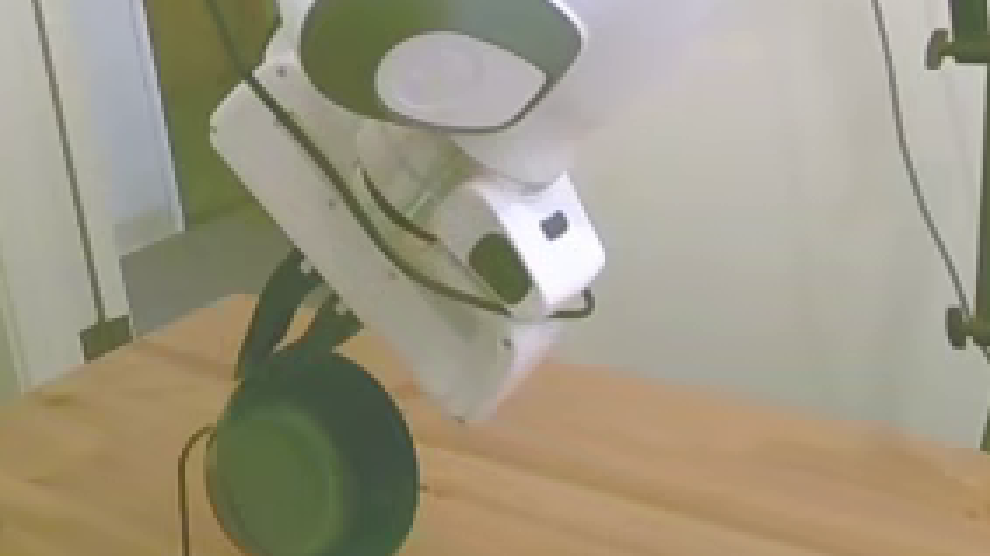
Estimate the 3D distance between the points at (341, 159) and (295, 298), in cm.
8.5
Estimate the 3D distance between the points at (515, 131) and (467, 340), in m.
0.11
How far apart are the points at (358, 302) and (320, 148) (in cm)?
7.6
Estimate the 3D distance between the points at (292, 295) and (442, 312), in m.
0.09
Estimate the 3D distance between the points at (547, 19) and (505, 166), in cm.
9.0
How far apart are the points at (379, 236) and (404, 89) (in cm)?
15.3
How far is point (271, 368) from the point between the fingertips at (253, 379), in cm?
2.8
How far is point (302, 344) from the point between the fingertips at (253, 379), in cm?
5.5
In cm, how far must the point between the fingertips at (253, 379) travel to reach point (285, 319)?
5.6
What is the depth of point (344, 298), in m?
0.68
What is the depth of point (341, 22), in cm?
49.1
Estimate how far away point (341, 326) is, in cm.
68.1
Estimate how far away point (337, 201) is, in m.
0.65
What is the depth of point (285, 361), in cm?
70.5
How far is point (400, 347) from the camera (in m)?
0.66
